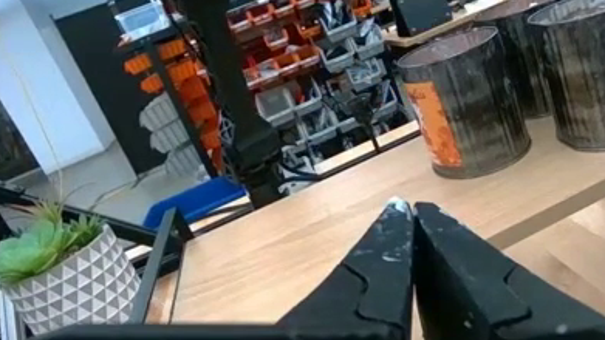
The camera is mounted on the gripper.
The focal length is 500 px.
1. What is the depth value of the surface at (386, 59)? Measure in centimetres.
Roughly 235 cm.
2. What is the depth value of the surface at (427, 68)? Measure in centimetres.
Roughly 33 cm.
3. What is the depth value of the surface at (577, 249)? Measure in centimetres.
Roughly 45 cm.
4. What is the depth value of the surface at (67, 87)? Measure in centimetres.
Roughly 475 cm.
5. What is the depth value of the surface at (447, 176)? Measure in centimetres.
Roughly 36 cm.
